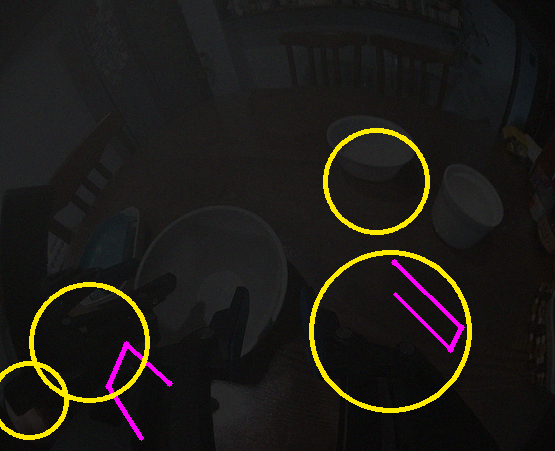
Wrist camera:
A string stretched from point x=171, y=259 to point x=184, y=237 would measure 2.7 centimetres.
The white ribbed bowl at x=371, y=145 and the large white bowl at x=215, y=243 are 25.3 centimetres apart.
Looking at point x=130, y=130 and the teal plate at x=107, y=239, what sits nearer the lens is the teal plate at x=107, y=239.
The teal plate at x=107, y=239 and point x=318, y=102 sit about 50.0 centimetres from each other.
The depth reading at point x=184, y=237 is 20.3 centimetres.
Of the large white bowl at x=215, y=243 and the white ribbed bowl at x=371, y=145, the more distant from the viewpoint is the white ribbed bowl.
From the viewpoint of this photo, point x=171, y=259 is 20.0 centimetres away.
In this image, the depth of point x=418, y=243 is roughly 19.7 centimetres.
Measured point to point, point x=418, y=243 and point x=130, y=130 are 164.9 centimetres apart.
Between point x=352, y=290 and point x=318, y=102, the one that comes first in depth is point x=352, y=290.
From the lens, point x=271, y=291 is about 17.6 centimetres away.
